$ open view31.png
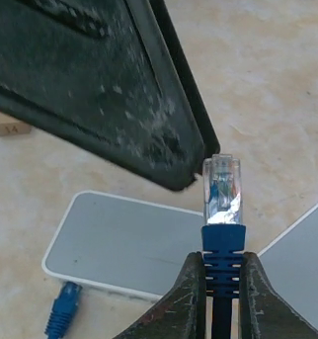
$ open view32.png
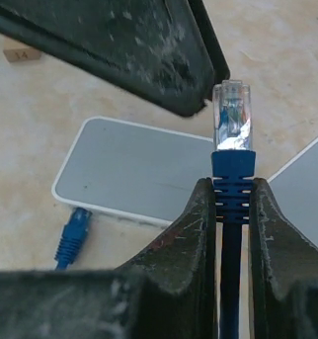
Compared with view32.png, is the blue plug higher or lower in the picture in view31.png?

lower

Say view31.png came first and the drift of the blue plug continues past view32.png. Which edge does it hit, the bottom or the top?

the top

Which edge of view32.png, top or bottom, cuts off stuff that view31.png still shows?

top

